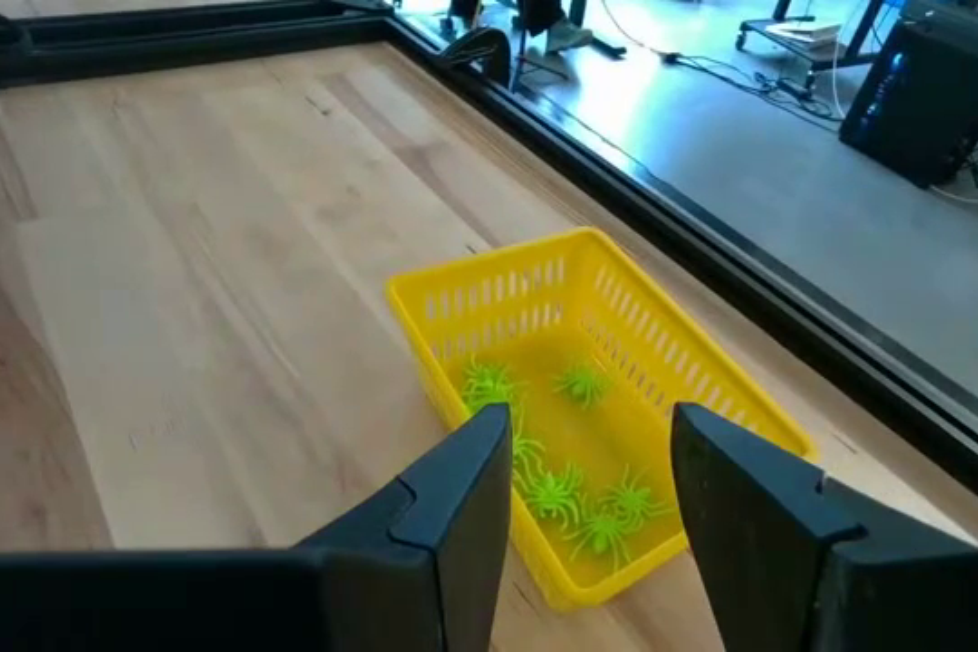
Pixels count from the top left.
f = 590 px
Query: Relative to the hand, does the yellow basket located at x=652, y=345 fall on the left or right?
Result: right
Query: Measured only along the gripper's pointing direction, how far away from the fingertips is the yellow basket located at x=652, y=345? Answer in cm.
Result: 15.8 centimetres
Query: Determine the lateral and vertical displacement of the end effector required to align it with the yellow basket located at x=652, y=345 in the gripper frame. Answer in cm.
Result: right 3.8 centimetres, down 4.8 centimetres
